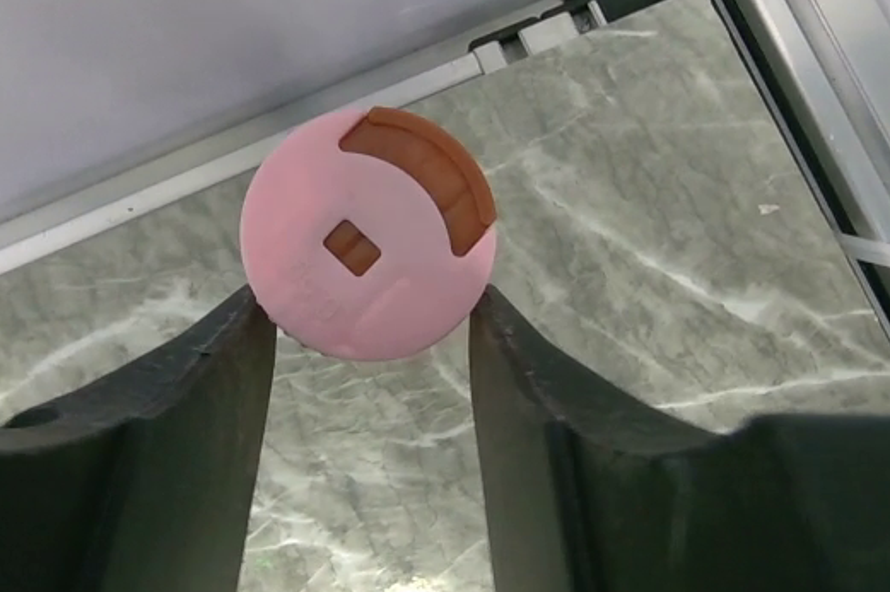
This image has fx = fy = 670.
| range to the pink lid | 11.8 cm |
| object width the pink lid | 4.5 cm |
